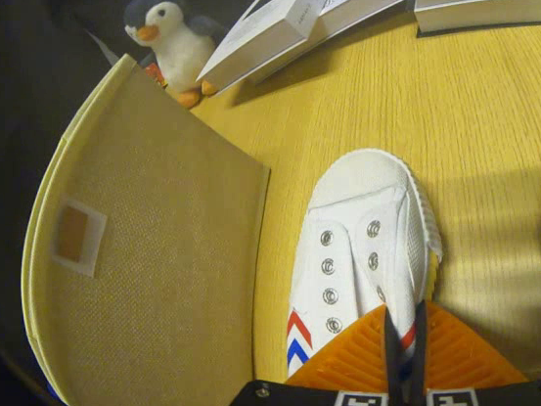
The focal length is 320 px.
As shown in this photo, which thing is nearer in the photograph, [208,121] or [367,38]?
[367,38]

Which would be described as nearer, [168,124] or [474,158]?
[474,158]

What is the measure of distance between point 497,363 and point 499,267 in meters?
0.094

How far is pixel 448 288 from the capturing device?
0.535 feet

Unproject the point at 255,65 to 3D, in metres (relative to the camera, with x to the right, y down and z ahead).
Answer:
(-0.028, -0.167, 0.325)

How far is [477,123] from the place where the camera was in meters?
0.186

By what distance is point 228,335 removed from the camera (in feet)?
0.756

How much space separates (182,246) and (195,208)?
3.2 centimetres

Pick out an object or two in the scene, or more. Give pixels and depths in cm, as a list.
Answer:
- yellow wooden table (494, 102): 18.2 cm
- toy penguin (173, 40): 41.8 cm
- beige fabric storage box (153, 257): 19.6 cm

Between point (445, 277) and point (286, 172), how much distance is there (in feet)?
0.595

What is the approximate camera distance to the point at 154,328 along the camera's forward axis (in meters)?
0.184

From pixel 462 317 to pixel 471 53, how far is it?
25.0cm

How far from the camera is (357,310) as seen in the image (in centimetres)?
13.9

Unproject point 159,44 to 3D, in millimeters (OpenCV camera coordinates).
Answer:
(-198, -257, 419)

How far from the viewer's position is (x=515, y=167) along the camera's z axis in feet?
0.514

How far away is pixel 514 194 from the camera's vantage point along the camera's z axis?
15.2cm

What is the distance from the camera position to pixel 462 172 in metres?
0.182

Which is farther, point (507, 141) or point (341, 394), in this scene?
point (507, 141)
